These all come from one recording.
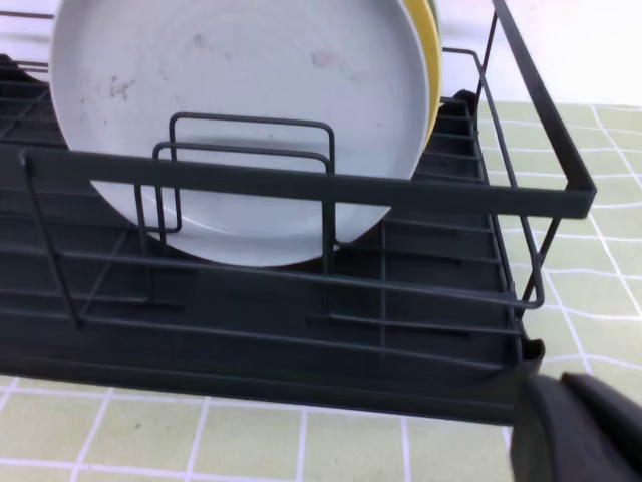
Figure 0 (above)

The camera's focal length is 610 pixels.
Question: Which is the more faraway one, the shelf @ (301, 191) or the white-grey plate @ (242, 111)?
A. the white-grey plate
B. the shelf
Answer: A

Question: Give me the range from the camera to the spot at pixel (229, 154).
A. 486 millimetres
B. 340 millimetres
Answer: B

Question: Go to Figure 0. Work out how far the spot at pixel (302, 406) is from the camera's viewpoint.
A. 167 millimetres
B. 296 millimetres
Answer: B

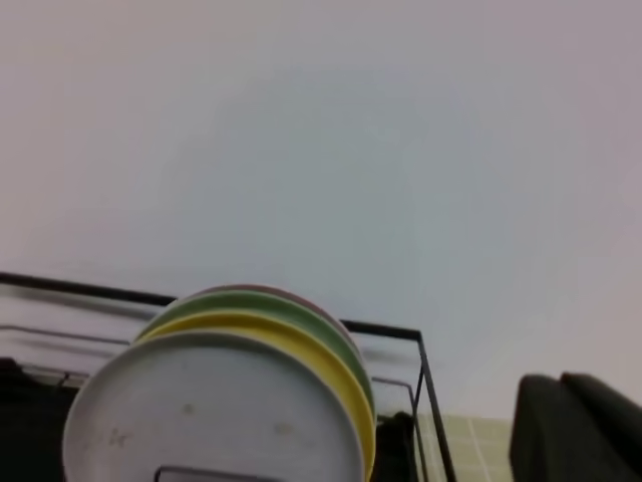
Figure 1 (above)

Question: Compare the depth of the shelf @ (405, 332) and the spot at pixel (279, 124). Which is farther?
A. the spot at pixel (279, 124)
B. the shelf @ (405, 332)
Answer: B

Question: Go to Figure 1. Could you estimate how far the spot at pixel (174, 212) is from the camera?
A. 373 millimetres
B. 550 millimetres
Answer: B

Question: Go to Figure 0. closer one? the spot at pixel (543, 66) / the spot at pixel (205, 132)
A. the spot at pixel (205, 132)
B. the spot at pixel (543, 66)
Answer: A

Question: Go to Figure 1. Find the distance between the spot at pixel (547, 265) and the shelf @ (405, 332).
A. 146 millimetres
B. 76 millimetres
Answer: A

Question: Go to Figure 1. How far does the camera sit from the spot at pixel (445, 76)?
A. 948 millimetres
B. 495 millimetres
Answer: B

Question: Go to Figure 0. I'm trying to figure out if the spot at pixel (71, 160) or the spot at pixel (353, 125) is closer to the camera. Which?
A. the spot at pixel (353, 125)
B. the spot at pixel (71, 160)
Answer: B

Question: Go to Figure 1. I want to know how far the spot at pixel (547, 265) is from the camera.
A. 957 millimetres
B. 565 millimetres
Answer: B

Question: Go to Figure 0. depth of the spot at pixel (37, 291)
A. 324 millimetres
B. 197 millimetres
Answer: A

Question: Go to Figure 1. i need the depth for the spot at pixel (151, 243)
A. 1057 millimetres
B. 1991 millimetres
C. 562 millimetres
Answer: C

